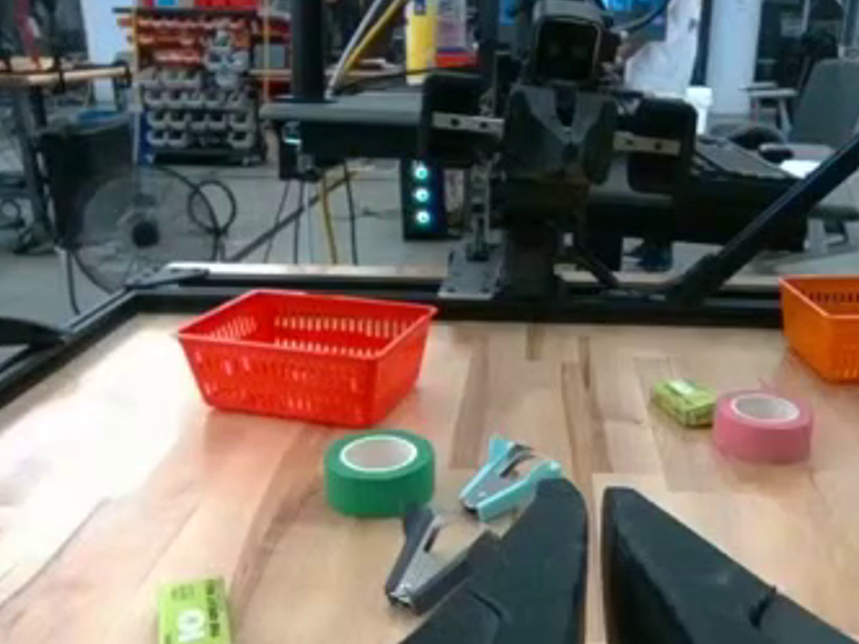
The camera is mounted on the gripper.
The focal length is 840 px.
Prompt: If motion from the teal staple remover's position to the red roll's position continued one more equal step, would it end up to the left or right of the red roll?
Response: right

Prompt: Seen from the camera, which direction should I sweep my arm to get from the red roll over to the teal staple remover: right or left?
Response: left

